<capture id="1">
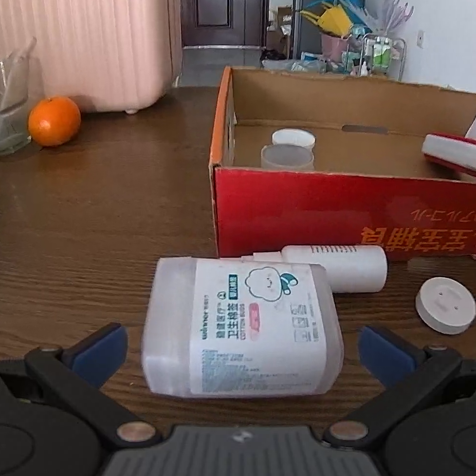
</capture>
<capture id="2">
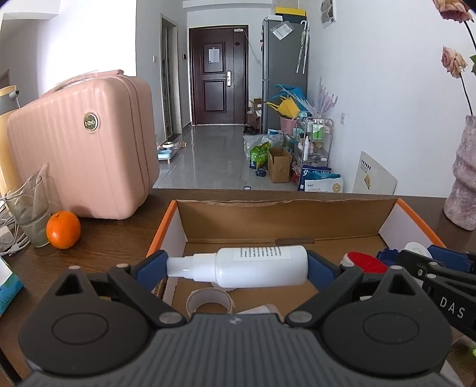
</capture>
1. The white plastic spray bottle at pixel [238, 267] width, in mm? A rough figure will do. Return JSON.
{"value_mm": 25}
